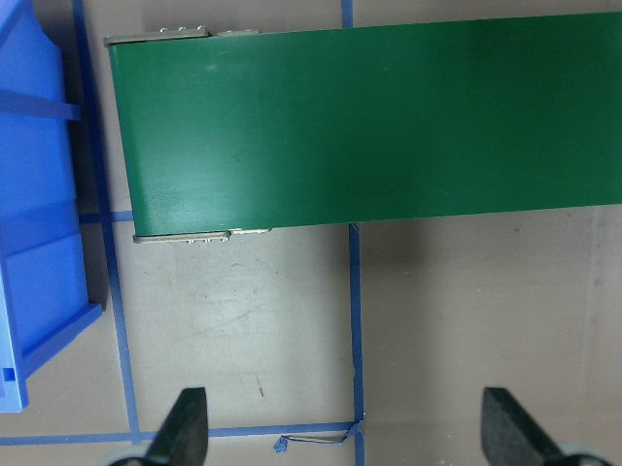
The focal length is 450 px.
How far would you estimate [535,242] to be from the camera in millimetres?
449

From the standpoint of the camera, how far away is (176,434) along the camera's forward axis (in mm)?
116

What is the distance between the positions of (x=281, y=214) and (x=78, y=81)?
0.231 m

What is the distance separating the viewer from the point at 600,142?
36.3 cm

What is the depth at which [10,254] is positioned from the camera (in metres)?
0.326

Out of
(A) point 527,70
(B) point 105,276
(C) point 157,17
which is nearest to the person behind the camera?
(A) point 527,70

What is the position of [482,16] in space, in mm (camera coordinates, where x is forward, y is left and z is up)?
(408, -153, 198)

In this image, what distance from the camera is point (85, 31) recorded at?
15.92 inches

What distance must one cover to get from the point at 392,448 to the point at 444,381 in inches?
3.75

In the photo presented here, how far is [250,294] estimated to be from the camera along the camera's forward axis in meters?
0.455

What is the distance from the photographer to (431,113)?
14.02 inches

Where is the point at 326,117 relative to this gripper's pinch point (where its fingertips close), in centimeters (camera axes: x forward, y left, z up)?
(19.5, 0.3, 15.0)

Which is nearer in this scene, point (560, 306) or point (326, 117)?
point (326, 117)

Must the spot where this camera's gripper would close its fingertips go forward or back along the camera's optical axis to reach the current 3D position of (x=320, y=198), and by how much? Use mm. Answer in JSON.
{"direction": "forward", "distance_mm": 206}

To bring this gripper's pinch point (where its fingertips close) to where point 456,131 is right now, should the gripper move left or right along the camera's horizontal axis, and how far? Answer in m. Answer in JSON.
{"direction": "right", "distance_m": 0.101}

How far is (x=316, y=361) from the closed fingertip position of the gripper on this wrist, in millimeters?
319

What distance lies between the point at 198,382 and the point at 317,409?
0.421 feet

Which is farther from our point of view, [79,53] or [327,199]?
[79,53]

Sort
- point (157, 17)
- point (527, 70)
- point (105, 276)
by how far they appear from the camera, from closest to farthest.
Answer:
point (527, 70), point (157, 17), point (105, 276)

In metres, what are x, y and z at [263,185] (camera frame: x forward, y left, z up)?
(0.364, 0.040, 0.040)

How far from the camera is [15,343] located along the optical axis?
316mm

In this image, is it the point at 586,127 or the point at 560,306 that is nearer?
the point at 586,127

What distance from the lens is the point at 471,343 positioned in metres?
0.468

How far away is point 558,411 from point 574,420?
2.3 centimetres

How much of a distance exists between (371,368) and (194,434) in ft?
1.193

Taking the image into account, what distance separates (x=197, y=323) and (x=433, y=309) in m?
0.242

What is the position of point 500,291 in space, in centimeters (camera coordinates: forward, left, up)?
(45.8, -18.9, -5.8)
